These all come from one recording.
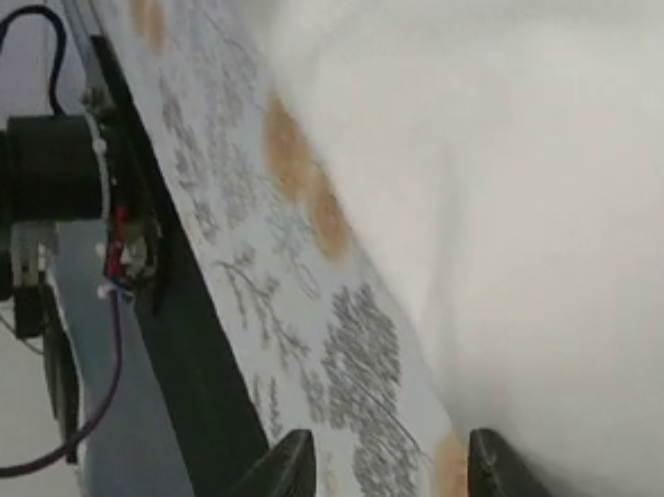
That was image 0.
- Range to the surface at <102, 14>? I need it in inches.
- 21.2 inches
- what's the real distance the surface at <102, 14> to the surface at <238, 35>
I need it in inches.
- 9.7 inches
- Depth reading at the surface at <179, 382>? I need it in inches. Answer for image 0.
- 18.4 inches
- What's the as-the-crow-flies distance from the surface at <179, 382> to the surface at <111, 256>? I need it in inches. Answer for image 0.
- 3.5 inches
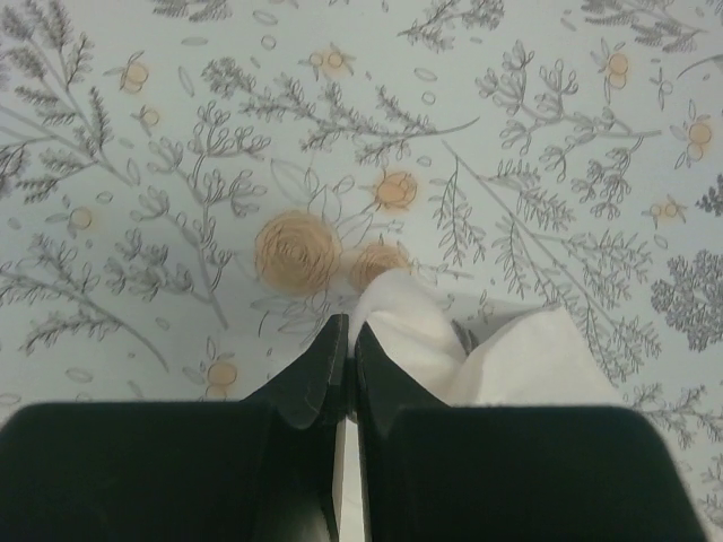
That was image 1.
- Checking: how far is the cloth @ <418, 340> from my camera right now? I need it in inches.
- 7.6 inches
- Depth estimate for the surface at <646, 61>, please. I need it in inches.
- 8.9 inches
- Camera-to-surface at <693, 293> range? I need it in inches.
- 9.1 inches
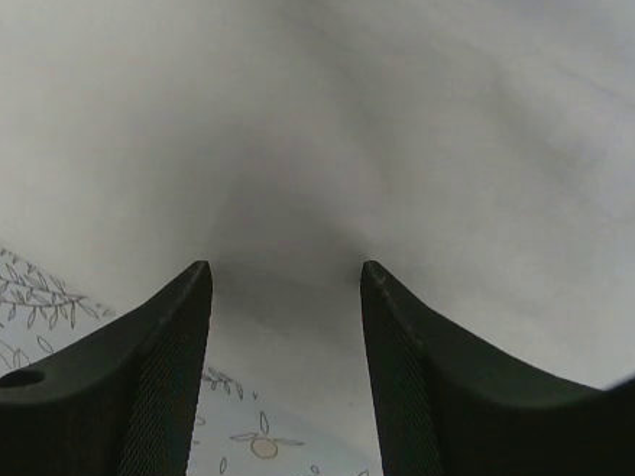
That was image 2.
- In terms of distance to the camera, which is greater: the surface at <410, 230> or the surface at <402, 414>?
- The surface at <410, 230>
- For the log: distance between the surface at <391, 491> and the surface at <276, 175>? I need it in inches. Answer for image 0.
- 4.5 inches
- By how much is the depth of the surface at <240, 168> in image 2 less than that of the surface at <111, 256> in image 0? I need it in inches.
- 14.3 inches
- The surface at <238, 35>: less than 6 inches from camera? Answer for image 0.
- No
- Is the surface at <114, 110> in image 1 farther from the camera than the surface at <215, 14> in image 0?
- No
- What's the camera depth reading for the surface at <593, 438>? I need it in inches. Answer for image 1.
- 1.2 inches
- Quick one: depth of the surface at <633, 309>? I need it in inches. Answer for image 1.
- 9.0 inches
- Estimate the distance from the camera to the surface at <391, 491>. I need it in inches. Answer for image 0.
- 9.6 inches
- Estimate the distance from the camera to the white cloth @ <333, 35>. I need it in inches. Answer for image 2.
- 5.0 inches
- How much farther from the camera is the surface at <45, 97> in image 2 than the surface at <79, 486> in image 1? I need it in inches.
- 4.4 inches
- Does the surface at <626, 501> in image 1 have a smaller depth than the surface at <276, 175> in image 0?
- Yes
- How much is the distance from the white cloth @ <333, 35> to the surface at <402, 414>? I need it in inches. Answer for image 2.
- 3.2 inches
